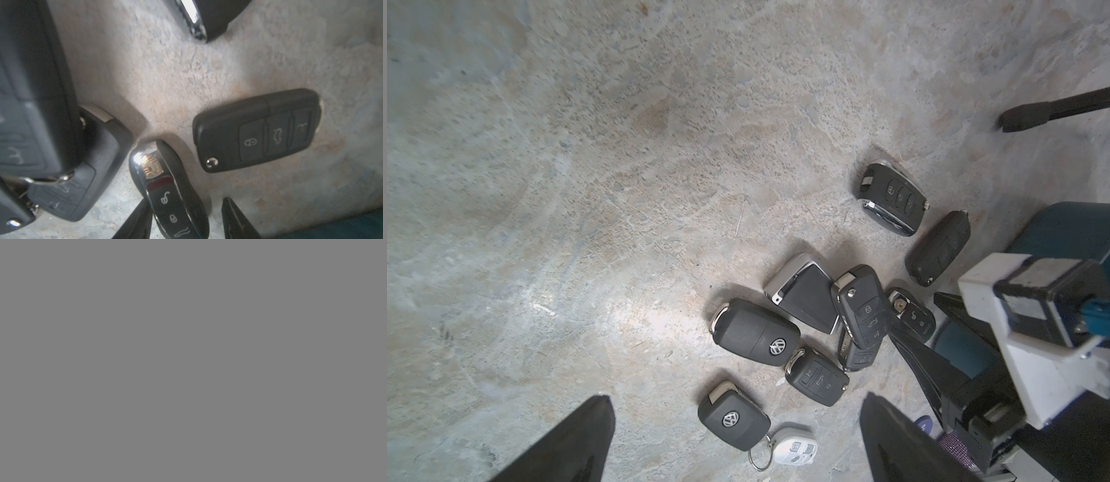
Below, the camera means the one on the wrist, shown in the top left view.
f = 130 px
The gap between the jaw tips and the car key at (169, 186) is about 2.8 centimeters.
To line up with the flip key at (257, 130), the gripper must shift right.
